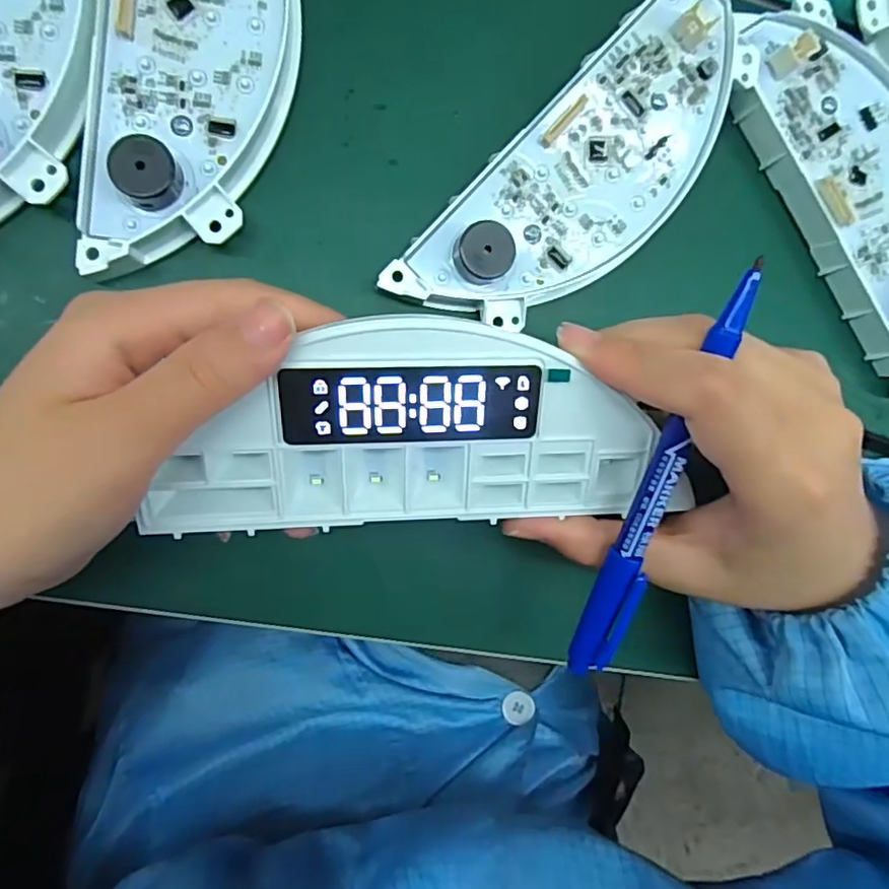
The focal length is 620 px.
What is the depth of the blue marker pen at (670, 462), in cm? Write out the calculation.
Edges: (763, 262), (582, 673)
Real span across the view ≈ 13.5 cm
Apparent span = √((763 − 582)² + (673 − 262)²) = 449 px
Depth = focal length × real span ÷ apparent span = 620 × 13.5 ÷ 449 = 18.6 cm
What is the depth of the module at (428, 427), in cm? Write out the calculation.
Edges: (165, 461), (660, 433)
Real span across the view ≈ 15.0 cm
Apparent span = √((660 − 165)² + (461 − 433)²) = 496 px
Depth = focal length × real span ÷ apparent span = 620 × 15.0 ÷ 496 = 18.8 cm
